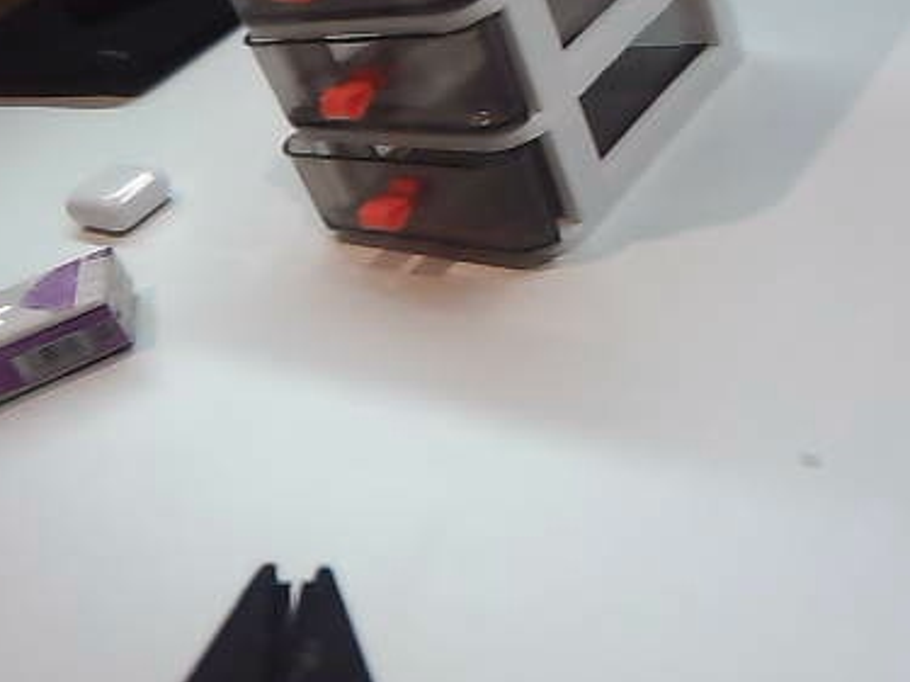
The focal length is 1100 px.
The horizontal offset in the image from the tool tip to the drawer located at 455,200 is 2.3 cm right.
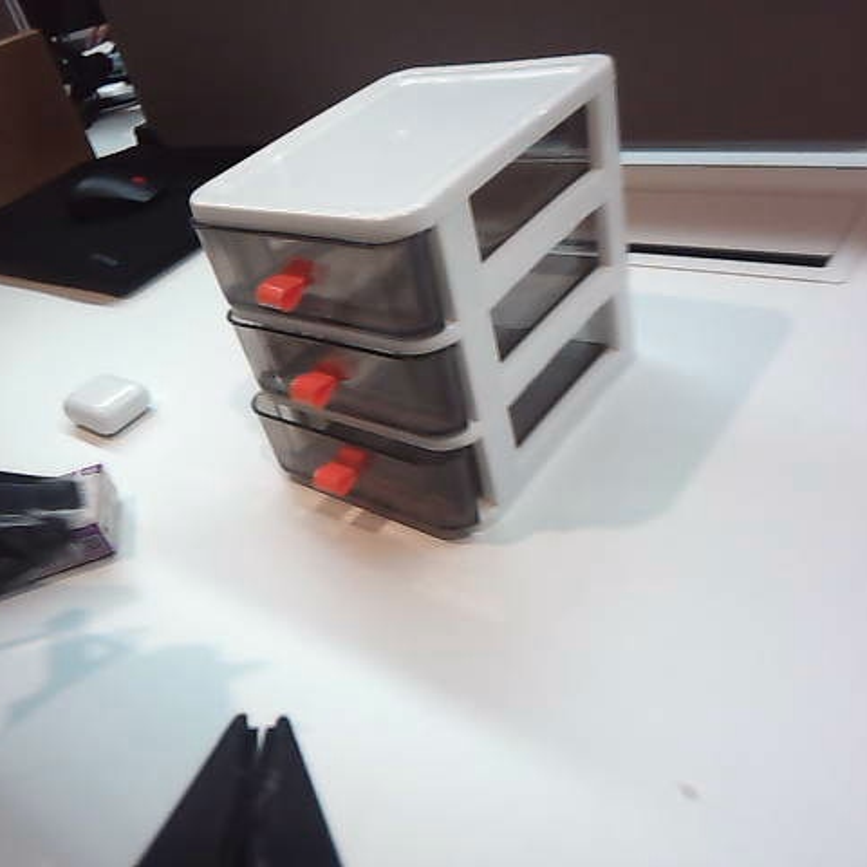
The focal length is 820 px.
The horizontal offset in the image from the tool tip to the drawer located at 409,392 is 3.2 cm right.
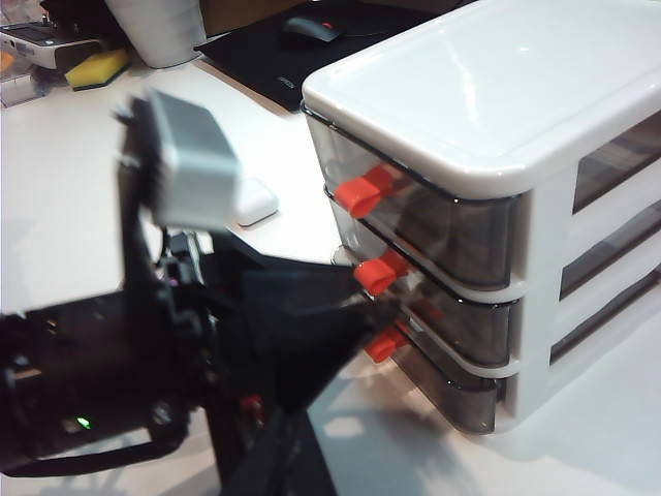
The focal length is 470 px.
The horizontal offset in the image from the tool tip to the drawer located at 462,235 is 5.2 cm right.
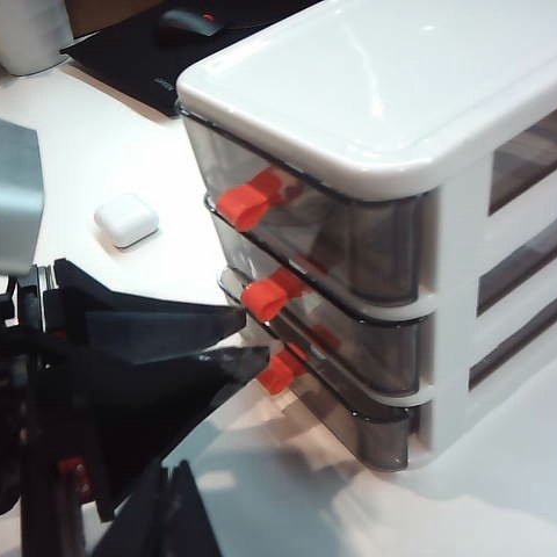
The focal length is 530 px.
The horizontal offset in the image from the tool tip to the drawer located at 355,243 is 4.9 cm right.
